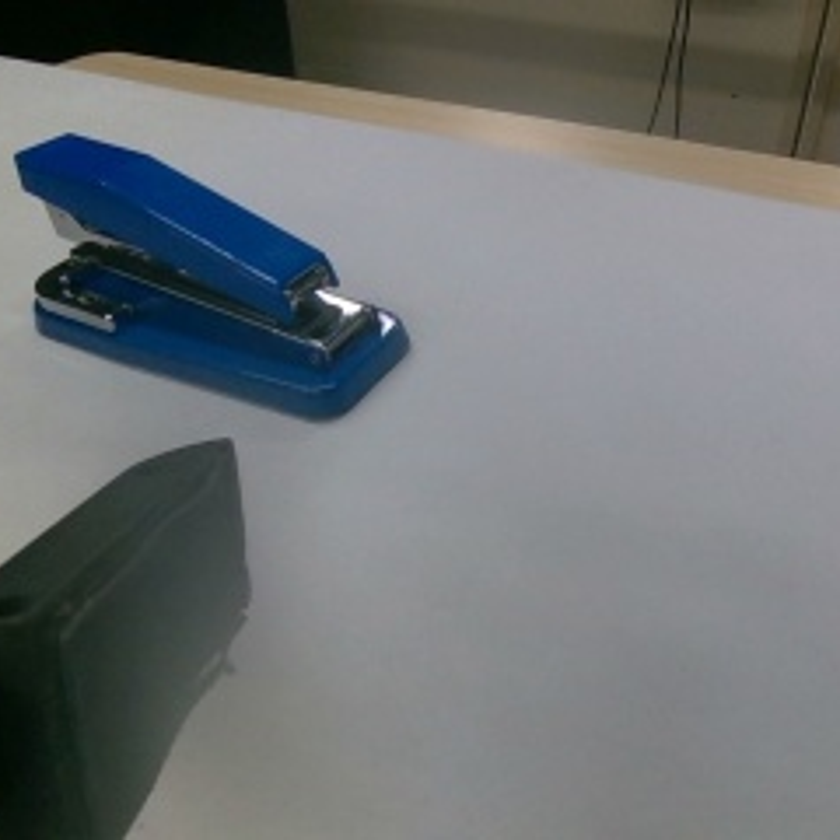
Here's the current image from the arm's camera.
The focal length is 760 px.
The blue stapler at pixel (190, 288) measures 58 millimetres across.
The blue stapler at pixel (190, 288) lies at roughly 243 millimetres from the camera.
